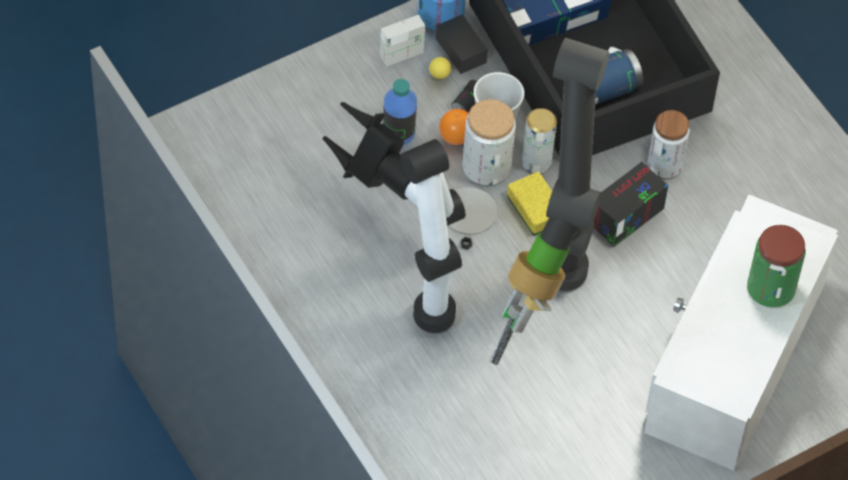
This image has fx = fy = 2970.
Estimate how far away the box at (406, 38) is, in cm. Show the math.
True size ≈ 8.6 cm
Endpoints: (380, 48), (424, 32)
Apparent size = √((424 - 380)² + (48 - 32)²) = 47 px
Depth = focal length × true size / apparent size = 2970 × 8.6 / 47 = 543.4 cm
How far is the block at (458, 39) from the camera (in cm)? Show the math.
True size ≈ 10.3 cm
Endpoints: (445, 21), (477, 66)
Apparent size = √((477 - 445)² + (66 - 21)²) = 55 px
Depth = focal length × true size / apparent size = 2970 × 10.3 / 55 = 556.2 cm
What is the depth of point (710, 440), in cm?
494.1
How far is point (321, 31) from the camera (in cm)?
640.6
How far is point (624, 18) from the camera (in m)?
5.501
